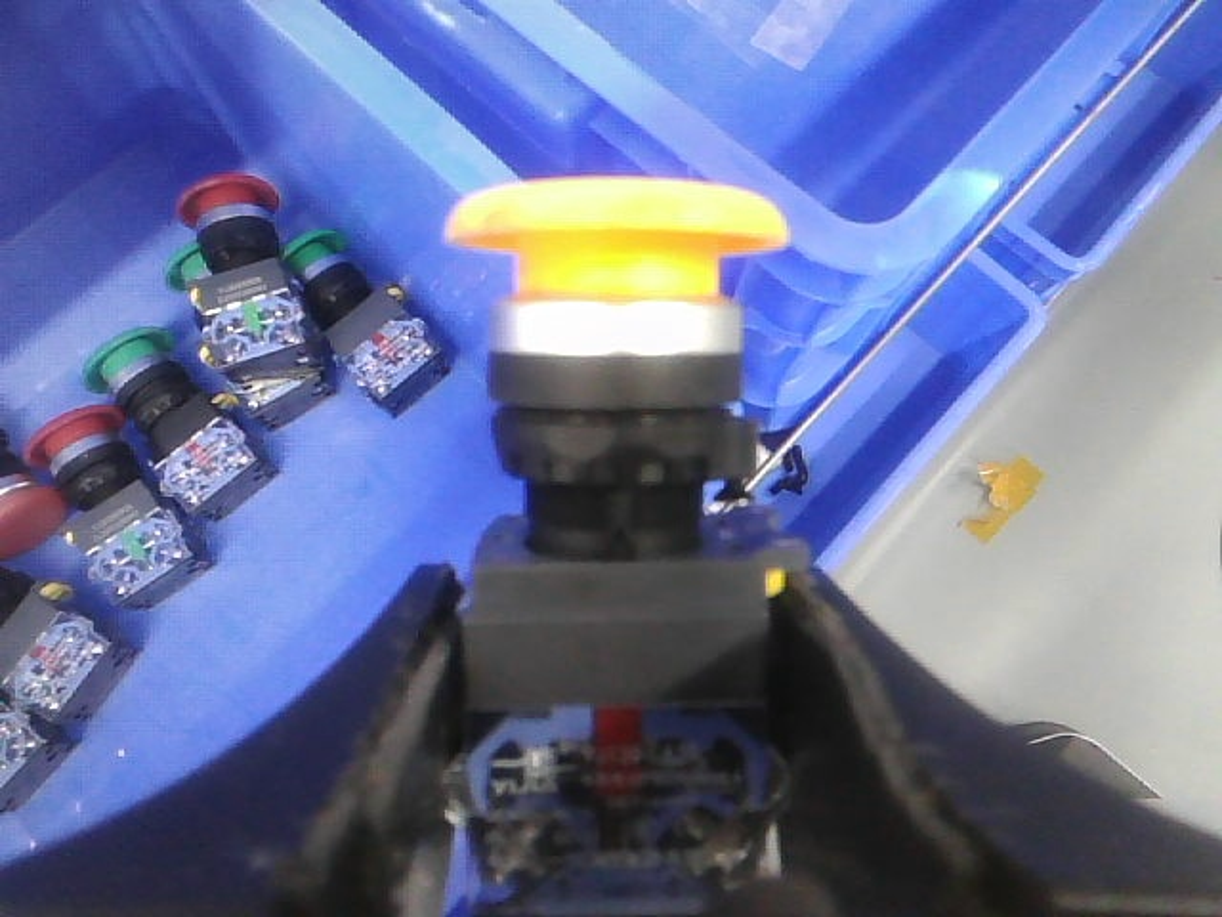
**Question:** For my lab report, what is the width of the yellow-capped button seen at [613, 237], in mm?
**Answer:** I'd estimate 12 millimetres.

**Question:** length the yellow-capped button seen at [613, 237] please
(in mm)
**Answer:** Somewhere around 37 millimetres.

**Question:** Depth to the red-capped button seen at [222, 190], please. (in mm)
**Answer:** Maybe 364 millimetres.

